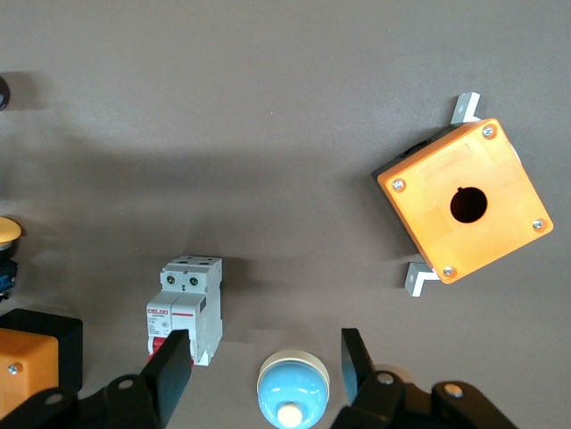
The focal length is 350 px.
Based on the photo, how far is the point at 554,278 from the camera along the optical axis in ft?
0.886

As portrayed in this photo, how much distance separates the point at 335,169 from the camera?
0.271m

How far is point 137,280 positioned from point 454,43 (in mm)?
318

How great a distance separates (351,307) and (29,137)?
1.016ft

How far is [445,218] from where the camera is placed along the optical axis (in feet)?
0.679

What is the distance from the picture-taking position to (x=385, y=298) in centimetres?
28.8

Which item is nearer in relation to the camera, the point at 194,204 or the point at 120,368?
the point at 194,204

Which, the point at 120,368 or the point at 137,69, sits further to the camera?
the point at 120,368

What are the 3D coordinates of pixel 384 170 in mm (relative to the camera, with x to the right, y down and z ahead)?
(73, -34, 261)

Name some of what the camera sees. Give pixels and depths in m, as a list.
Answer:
- breaker [187, 305]: 0.240 m

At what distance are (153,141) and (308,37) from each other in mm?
147

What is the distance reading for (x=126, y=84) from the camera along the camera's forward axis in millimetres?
275

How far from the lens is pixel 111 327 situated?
32.1 centimetres

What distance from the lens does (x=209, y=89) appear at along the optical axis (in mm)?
270

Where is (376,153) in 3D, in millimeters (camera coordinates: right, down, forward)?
(68, -48, 266)

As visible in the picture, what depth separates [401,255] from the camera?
279 millimetres

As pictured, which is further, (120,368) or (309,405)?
(120,368)

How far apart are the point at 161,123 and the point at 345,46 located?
0.511 feet
